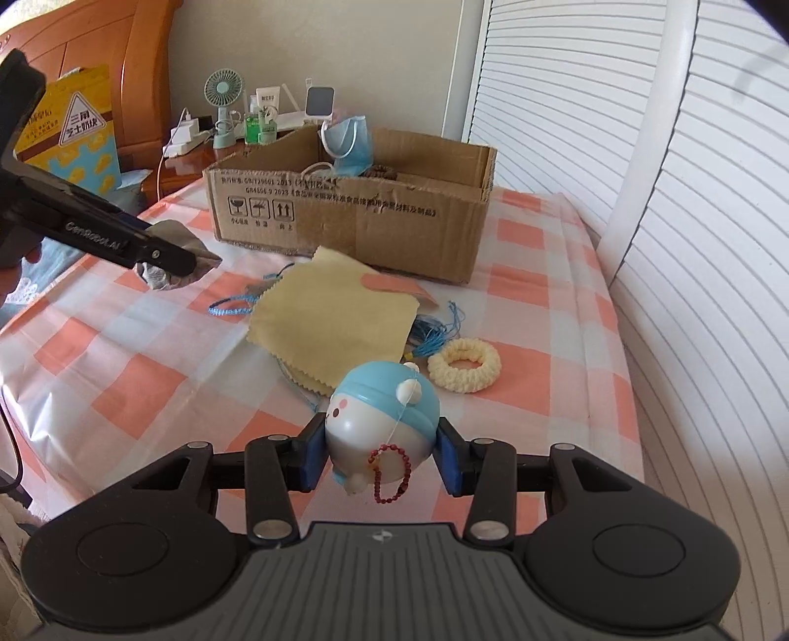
Suppose a radar at the camera lens pinged once. Would the echo off the blue-capped white plush toy arrive before the echo off the cream scrunchie?
yes
If the cream scrunchie and the blue-capped white plush toy were towed in a line straight toward the camera, would the cream scrunchie be in front?
no
To hold on to the cloth at (116, 373) for as long as possible while panning, which way should the camera go, right or left?
left
